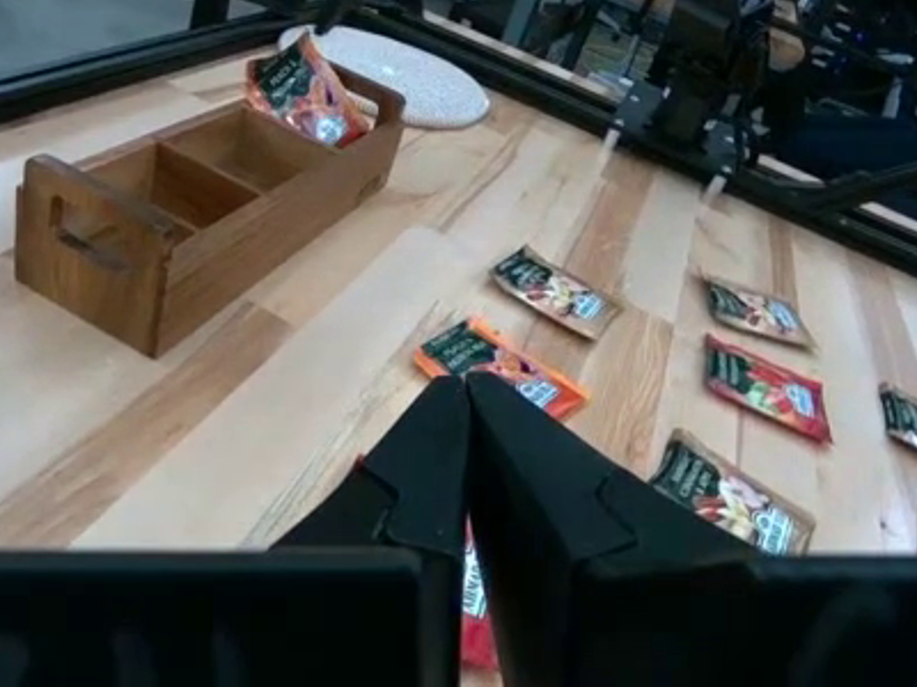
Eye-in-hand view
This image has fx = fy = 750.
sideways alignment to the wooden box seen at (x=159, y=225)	0.103 m left
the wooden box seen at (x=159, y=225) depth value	0.284 m
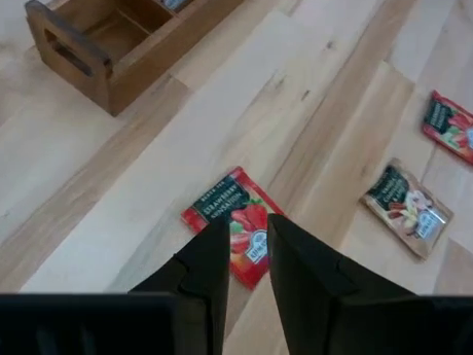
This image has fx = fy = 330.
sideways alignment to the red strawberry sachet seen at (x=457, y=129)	0.238 m right
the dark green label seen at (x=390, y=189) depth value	0.300 m
